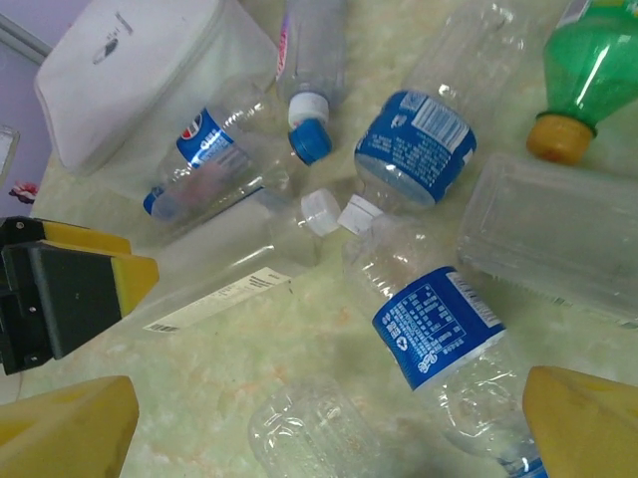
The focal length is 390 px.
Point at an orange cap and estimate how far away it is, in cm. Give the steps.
Location: (559, 138)
Endpoints: (534, 127), (584, 151)
Span in the image = √((584 − 534)² + (151 − 127)²) = 55 px
True span ≈ 2.9 cm
Distance from the camera = focal length × true span ÷ span in the image = 390 × 2.9 ÷ 55 = 20.6 cm
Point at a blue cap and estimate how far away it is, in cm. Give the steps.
Location: (311, 141)
Endpoints: (301, 125), (320, 158)
Span in the image = √((320 − 301)² + (158 − 125)²) = 38 px
True span ≈ 2.9 cm
Distance from the camera = focal length × true span ÷ span in the image = 390 × 2.9 ÷ 38 = 29.8 cm
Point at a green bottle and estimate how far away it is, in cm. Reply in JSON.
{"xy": [592, 47], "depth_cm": 19.6}
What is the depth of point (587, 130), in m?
0.20
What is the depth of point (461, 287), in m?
0.20
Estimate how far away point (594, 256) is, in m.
0.16
